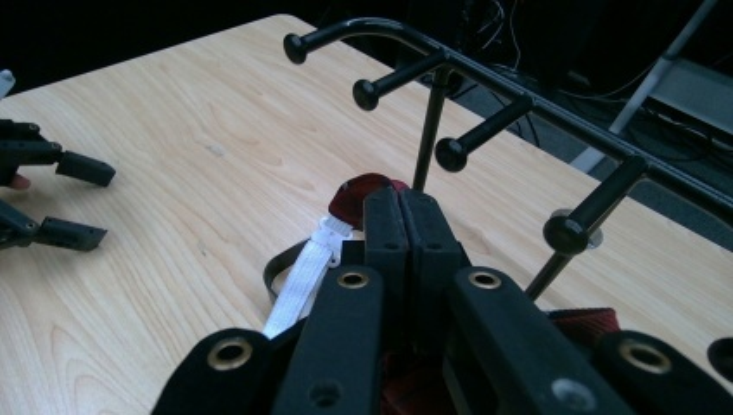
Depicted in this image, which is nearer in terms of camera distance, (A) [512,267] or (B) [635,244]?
(A) [512,267]

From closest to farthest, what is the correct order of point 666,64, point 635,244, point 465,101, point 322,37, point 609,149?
point 609,149 < point 322,37 < point 635,244 < point 666,64 < point 465,101

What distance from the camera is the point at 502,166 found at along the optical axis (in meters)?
0.41

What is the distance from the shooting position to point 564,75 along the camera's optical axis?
5.002ft

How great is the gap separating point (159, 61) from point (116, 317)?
1.222ft

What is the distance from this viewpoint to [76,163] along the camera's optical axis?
32.6cm

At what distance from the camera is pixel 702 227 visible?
1.25 m

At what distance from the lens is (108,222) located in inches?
12.84

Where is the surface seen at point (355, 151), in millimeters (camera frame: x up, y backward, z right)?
(61, -410, -11)

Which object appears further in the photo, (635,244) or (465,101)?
(465,101)

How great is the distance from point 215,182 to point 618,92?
176.1cm

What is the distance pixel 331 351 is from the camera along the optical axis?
0.06 meters

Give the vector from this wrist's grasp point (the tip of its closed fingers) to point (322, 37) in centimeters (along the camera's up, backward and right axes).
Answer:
(8.4, -5.7, -2.8)

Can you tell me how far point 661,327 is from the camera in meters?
0.30

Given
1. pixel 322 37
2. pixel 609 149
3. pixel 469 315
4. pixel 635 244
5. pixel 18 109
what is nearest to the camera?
pixel 469 315

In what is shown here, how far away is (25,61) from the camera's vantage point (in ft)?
2.14

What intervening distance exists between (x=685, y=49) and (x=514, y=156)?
125.5 centimetres

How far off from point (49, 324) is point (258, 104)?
29.7 centimetres

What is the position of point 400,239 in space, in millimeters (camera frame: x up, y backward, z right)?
(-7, -84, 8)

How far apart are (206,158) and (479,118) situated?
1.056ft

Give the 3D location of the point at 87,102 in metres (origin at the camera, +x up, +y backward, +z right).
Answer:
(0.121, -0.432, -0.323)

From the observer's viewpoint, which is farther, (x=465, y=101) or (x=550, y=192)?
(x=465, y=101)

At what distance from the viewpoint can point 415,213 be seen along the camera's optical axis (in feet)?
0.31

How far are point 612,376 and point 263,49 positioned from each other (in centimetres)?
58.2

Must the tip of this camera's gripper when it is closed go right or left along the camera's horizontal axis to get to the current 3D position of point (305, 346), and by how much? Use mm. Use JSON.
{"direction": "left", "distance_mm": 18}

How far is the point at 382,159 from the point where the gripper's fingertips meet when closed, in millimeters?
296

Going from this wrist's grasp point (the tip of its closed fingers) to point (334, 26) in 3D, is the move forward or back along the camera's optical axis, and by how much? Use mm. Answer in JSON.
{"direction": "forward", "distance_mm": 59}
